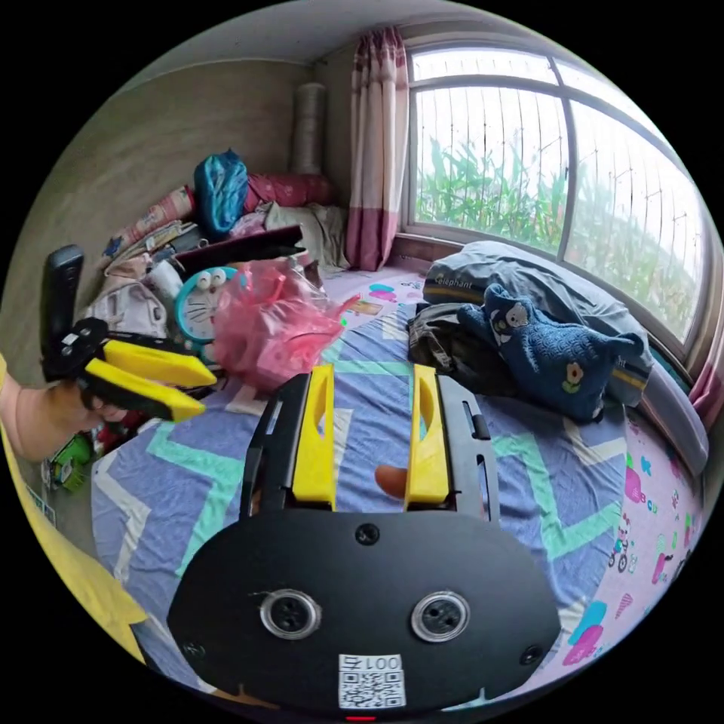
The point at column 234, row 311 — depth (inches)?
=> 19.2
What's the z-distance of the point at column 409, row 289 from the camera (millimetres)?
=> 1069
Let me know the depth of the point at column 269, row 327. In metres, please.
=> 0.441
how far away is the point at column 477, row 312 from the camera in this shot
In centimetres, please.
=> 48.7
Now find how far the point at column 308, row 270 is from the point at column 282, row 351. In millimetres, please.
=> 387
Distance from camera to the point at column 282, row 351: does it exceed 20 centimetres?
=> yes
